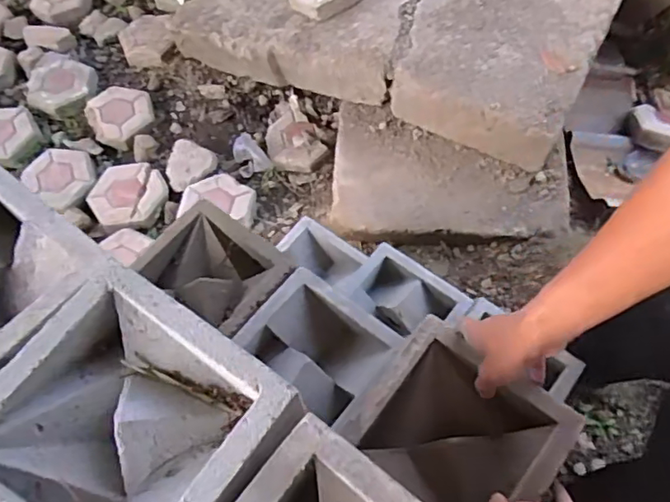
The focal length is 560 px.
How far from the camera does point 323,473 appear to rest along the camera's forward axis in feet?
1.312

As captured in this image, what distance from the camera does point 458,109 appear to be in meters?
1.363

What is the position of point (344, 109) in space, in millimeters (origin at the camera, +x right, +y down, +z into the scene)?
(28, -405, 1599)

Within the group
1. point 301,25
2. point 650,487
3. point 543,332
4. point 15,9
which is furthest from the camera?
point 15,9

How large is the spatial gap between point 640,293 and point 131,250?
127.8 cm

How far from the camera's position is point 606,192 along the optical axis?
1502 millimetres

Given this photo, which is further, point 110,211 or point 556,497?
point 110,211

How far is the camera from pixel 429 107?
4.566 feet

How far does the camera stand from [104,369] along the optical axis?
1.539 ft

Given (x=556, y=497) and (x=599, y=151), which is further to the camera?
(x=599, y=151)

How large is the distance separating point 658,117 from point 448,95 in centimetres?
64.9

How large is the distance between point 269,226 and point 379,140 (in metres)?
0.380

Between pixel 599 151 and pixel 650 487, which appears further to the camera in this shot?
pixel 599 151

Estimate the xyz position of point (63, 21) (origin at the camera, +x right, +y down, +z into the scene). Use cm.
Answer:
(-91.5, -77.4, 189.2)

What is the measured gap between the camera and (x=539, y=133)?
132.5 centimetres

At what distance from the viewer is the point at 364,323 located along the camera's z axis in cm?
75.1

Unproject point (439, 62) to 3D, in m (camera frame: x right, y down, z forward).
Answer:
(0.257, -0.462, 1.375)

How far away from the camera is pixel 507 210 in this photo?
137.8cm

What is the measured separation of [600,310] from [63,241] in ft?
1.521

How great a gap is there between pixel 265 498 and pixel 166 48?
5.503ft

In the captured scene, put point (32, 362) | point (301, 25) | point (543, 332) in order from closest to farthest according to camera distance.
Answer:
point (32, 362), point (543, 332), point (301, 25)

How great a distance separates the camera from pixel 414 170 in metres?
1.463

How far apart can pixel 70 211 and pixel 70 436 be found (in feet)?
4.037
